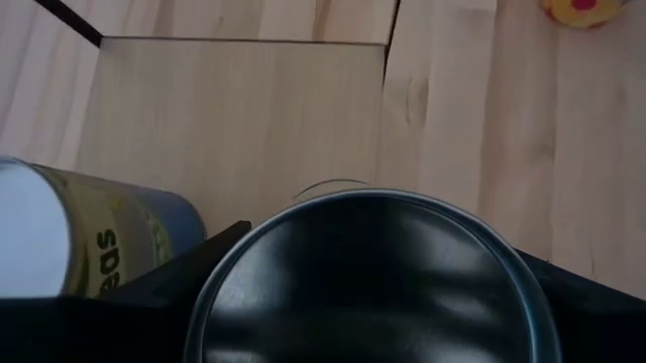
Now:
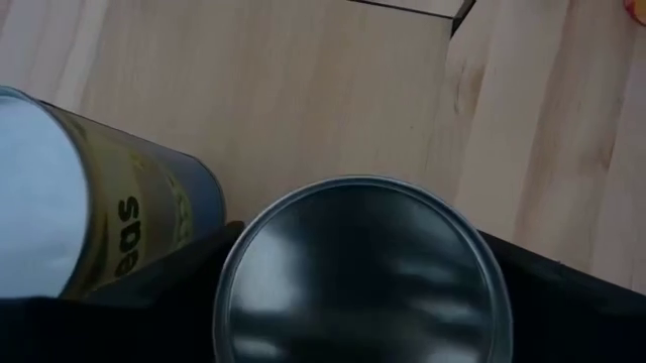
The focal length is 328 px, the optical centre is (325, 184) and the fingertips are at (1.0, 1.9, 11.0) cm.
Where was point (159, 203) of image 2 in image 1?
[136, 233]
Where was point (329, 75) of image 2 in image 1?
[285, 108]
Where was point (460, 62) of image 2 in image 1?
[406, 76]
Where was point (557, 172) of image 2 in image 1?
[508, 168]
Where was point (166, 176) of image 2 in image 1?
[141, 211]
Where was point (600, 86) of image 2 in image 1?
[534, 84]
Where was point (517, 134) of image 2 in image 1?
[466, 136]
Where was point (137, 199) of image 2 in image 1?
[114, 230]
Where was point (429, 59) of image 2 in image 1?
[368, 82]
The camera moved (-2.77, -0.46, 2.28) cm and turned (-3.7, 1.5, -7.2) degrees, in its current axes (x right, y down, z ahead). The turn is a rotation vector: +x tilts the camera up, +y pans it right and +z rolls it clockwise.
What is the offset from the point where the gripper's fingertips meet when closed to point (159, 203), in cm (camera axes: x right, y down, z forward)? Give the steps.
Same point in image 1: (136, 233)
Lens distortion: small
Without the rotation = (136, 233) rotated by (3.7, -1.5, 7.2) degrees = (122, 187)
Disparity in x = 122 - 159 = -37 px
Pixels from centre = 122 - 325 = -203 px
Depth = (focal length × move right - pixels from centre × move ahead) / disparity = (328 × (-2.77) - (-203) × 2.28) / (-37) = (-908.56 - (-462.84)) / (-37) = -445.72 / (-37) = 12.0 cm
Right of the camera = (x - centre x) × depth / focal length = (159 - 325) × 12.0 / 328 = -6.1 cm
Down from the camera = (y - centre y) × depth / focal length = (203 - 184) × 12.0 / 328 = 0.7 cm
From the fingertips = (right, down, depth) - fingertips = (-6.1, 0.7, 12.0) - (1.0, 1.9, 11.0) = (-7.1, -1.2, 1.0) cm
Between the fingers? no
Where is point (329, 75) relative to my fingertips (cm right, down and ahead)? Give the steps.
Same point in image 1: (285, 108)
Lens distortion: small
Without the rotation = (285, 108) rotated by (3.7, -1.5, 7.2) degrees = (287, 80)
Disparity in x = 287 - 329 = -42 px
Pixels from centre = 287 - 325 = -38 px
Depth = (focal length × move right - pixels from centre × move ahead) / disparity = (328 × (-2.77) - (-38) × 2.28) / (-42) = (-908.56 - (-86.64)) / (-42) = -821.92 / (-42) = 19.6 cm
Right of the camera = (x - centre x) × depth / focal length = (329 - 325) × 19.6 / 328 = 0.2 cm
Down from the camera = (y - centre y) × depth / focal length = (75 - 184) × 19.6 / 328 = -6.5 cm
From the fingertips = (right, down, depth) - fingertips = (0.2, -6.5, 19.6) - (1.0, 1.9, 11.0) = (-0.8, -8.4, 8.6) cm
Between the fingers? no
